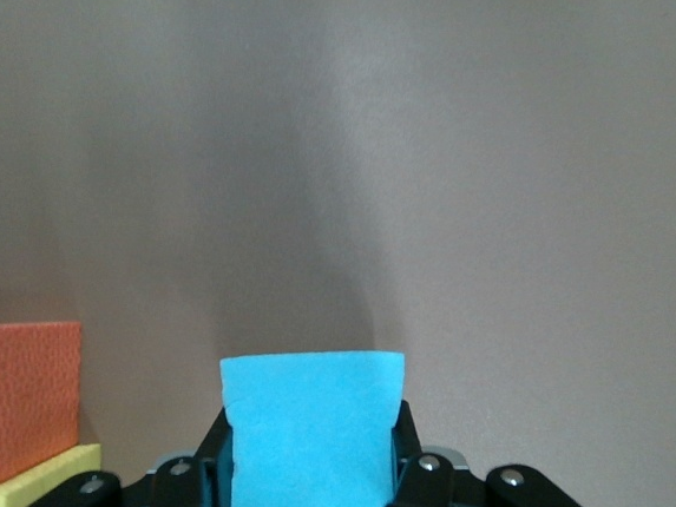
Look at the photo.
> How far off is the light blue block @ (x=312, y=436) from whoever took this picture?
The light blue block @ (x=312, y=436) sits about 13.5 centimetres away.
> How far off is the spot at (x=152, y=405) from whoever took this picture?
The spot at (x=152, y=405) sits about 22.3 centimetres away.
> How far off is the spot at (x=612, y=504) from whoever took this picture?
The spot at (x=612, y=504) sits about 20.9 centimetres away.
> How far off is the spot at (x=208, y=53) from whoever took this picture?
The spot at (x=208, y=53) sits about 24.7 centimetres away.
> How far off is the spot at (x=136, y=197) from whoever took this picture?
The spot at (x=136, y=197) sits about 23.7 centimetres away.
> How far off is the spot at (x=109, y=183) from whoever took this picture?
The spot at (x=109, y=183) sits about 23.9 centimetres away.
